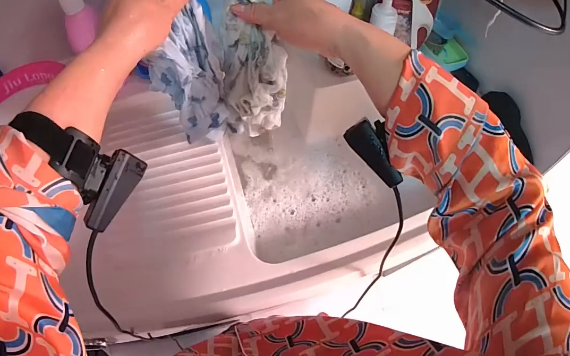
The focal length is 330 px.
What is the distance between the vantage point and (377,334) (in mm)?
257

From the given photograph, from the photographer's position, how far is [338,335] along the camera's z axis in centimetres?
29.5

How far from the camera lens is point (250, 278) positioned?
45.2 cm

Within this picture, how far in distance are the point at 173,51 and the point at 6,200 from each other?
22.5 centimetres

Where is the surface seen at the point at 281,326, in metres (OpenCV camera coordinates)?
(0.003, 0.168, 0.343)

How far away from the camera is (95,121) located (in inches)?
7.88

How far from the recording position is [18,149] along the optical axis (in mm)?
149

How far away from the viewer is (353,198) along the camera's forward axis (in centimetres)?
63.5

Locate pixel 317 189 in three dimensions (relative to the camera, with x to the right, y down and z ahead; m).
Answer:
(0.065, 0.023, 0.639)

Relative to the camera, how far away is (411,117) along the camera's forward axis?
0.250 meters

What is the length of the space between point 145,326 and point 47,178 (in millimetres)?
326

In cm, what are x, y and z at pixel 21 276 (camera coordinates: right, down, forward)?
(-15.0, 6.3, 13.9)

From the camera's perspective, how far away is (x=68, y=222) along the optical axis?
0.190m

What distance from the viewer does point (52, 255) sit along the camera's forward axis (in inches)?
6.40

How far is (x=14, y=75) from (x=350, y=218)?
763 millimetres
